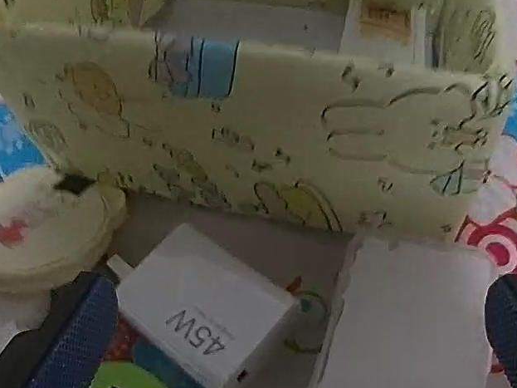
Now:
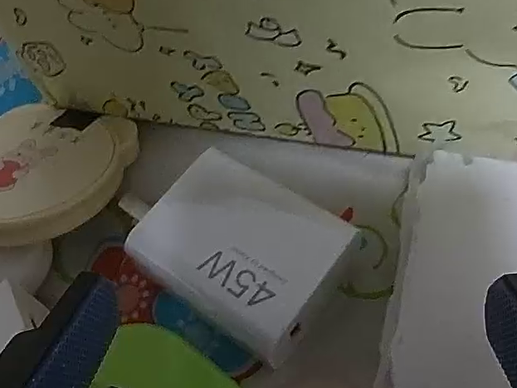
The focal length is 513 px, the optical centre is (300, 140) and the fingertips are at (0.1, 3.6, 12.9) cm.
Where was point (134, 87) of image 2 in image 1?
[123, 165]
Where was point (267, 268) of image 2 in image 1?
[220, 326]
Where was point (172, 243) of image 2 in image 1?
[148, 301]
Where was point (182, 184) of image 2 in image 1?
[158, 252]
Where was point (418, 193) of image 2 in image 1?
[349, 272]
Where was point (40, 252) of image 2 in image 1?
[41, 300]
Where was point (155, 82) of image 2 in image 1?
[140, 163]
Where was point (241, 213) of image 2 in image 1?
[204, 279]
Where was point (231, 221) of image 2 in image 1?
[196, 285]
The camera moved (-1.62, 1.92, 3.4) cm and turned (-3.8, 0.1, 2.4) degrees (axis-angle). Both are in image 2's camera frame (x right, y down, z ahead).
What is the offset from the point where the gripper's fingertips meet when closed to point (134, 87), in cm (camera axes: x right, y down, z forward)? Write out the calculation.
Same point in image 1: (123, 165)
Lens distortion: too large to triangulate
Estimated depth ~ 17.8 cm
Right of the camera ~ -6.0 cm
Down from the camera ~ -1.9 cm
From the fingertips = (right, down, depth) - fingertips = (-6.0, -1.9, 17.8) - (0.1, 3.6, 12.9) = (-6.1, -5.5, 4.9) cm
Between the fingers? no
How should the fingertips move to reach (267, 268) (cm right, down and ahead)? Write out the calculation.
Same point in image 1: (220, 326)
Lens distortion: too large to triangulate
Estimated depth ~ 13.9 cm
Right of the camera = (x - centre x) * depth / focal length = (267 - 300) * 13.9 / 513 = -0.9 cm
Down from the camera = (y - centre y) * depth / focal length = (268 - 140) * 13.9 / 513 = 3.5 cm
From the fingertips = (right, down, depth) - fingertips = (-0.9, 3.5, 13.9) - (0.1, 3.6, 12.9) = (-1.0, -0.1, 1.0) cm
Between the fingers? maybe
